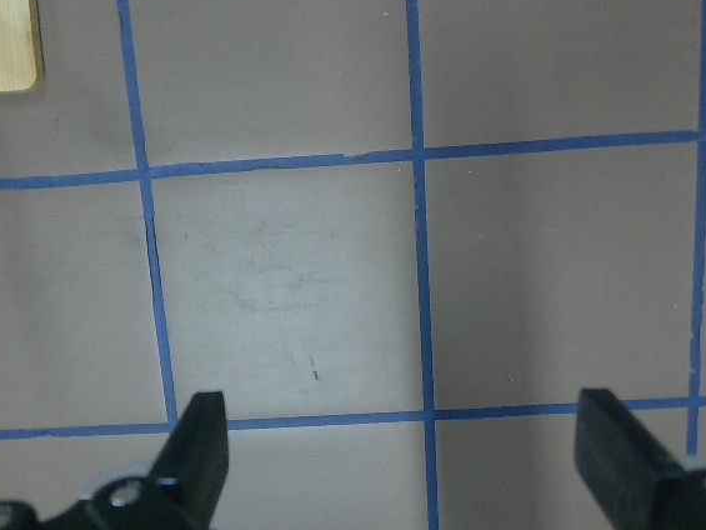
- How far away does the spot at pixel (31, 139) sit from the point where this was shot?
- 20.0 in
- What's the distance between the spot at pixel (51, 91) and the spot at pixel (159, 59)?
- 3.9 in
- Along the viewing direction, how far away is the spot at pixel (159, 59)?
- 19.4 in
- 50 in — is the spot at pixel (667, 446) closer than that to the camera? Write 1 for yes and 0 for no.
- 1
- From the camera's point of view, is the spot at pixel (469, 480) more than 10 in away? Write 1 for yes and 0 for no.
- 1
